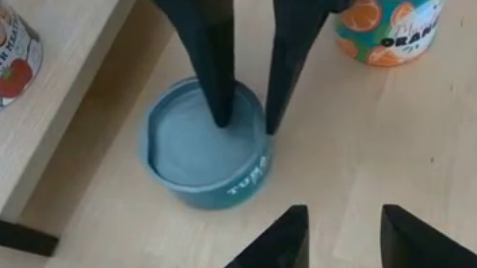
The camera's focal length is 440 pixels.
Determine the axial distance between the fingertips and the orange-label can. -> 14.2 centimeters.
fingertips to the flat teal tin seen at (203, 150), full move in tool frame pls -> 5.9 centimeters left, 2.2 centimeters down, 10.7 centimeters forward.
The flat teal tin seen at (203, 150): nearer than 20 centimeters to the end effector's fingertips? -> Yes.
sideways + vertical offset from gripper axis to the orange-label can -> 3.4 centimeters right, 3.6 centimeters up.
